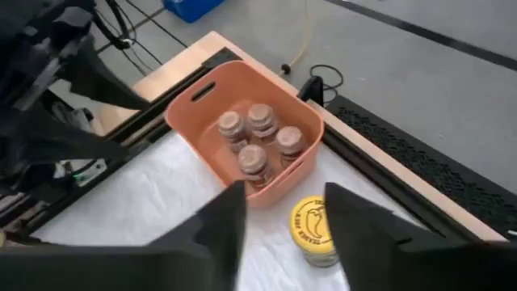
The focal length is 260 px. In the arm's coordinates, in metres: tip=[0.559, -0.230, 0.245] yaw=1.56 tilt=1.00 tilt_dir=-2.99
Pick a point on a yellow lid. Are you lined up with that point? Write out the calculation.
Yellow lid: pixel (309, 229)
Going straight down, the gripper lands at: (313, 258)
Gap right in the picture ~ 0.000 m
Gap up in the picture ~ 0.022 m
Picture right, in the arm's axes = (cos(yaw), sin(yaw)) = (cos(1.56), sin(1.56)) = (0.011, 1.000)
Picture up, in the arm's axes = (-sin(yaw), cos(yaw)) = (-1.000, 0.011)
Move = gap right * picture right + gap up * picture up = 0.000 * (0.011, 1.000) + 0.022 * (-1.000, 0.011) = (-0.022, 0.000) m
New position = tip + move = (0.559, -0.230) + (-0.022, 0.000) = (0.537, -0.230) m
Distance to move = sqrt((-0.022)**2 + 0.000**2) = 0.022 m
Lined up (within 0.02 m)? 0.022 >= 0.02, so no
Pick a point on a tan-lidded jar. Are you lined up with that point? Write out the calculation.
Tan-lidded jar: pixel (252, 158)
Going straight down, the gripper lands at: (313, 258)
Gap right in the picture ~ -0.064 m
Gap up in the picture ~ 0.129 m
Picture right, in the arm's axes = (cos(yaw), sin(yaw)) = (cos(1.56), sin(1.56)) = (0.011, 1.000)
Picture up, in the arm's axes = (-sin(yaw), cos(yaw)) = (-1.000, 0.011)
Move = gap right * picture right + gap up * picture up = -0.064 * (0.011, 1.000) + 0.129 * (-1.000, 0.011) = (-0.130, -0.063) m
New position = tip + move = (0.559, -0.230) + (-0.130, -0.063) = (0.429, -0.293) m
Distance to move = sqrt((-0.130)**2 + (-0.063)**2) = 0.144 m
Lined up (within 0.02 m)? 0.144 >= 0.02, so no
